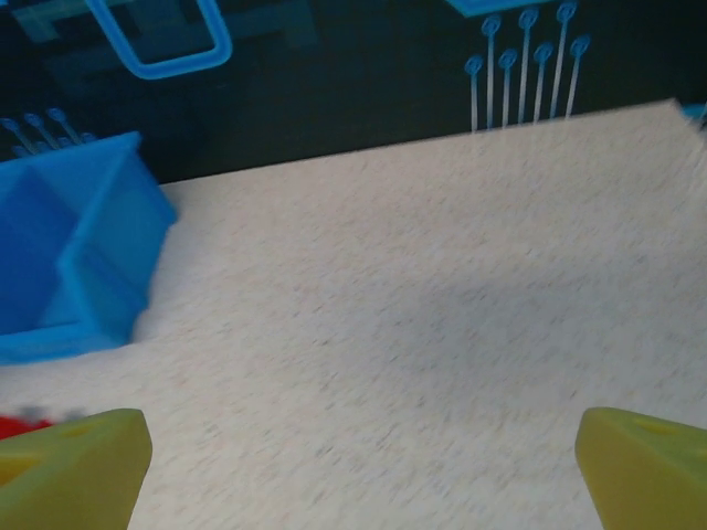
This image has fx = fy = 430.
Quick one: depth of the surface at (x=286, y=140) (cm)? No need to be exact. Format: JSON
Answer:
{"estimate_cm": 57}
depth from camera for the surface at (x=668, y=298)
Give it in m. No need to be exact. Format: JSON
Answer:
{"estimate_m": 0.35}
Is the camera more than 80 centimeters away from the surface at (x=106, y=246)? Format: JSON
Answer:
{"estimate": false}
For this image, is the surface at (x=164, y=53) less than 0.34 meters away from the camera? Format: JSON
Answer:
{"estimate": false}
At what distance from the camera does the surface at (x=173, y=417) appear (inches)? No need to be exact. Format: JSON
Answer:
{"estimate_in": 15}
